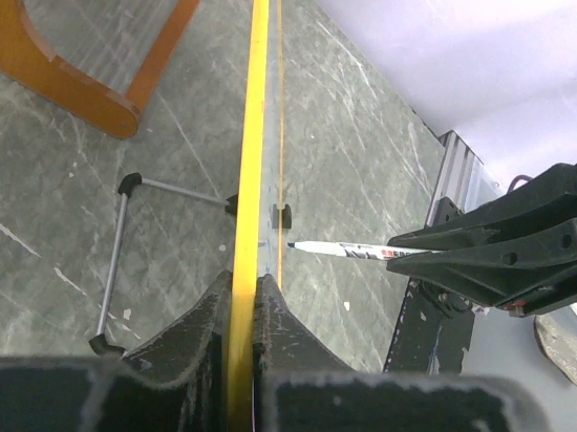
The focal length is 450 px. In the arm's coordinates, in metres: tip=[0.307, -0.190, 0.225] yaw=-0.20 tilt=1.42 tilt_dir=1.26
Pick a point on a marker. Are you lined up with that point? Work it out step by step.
Marker: at (374, 252)
Where the gripper would land, going straight down: (79, 377)
Offset right in the picture ≈ 0.148 m
Offset up in the picture ≈ 0.079 m
Picture right, in the arm's axes = (cos(yaw), sin(yaw)) = (cos(-0.20), sin(-0.20)) = (0.980, -0.199)
Picture up, in the arm's axes = (-sin(yaw), cos(yaw)) = (0.199, 0.980)
Move = offset right × picture right + offset up × picture up = 0.148 × (0.980, -0.199) + 0.079 × (0.199, 0.980) = (0.161, 0.048) m
Goal = tip + move = (0.307, -0.190) + (0.161, 0.048) = (0.468, -0.142) m
Length of the move = √(0.161² + 0.048²) = 0.168 m
Lined up (within 0.02 m)? 0.168 ≥ 0.02, so no
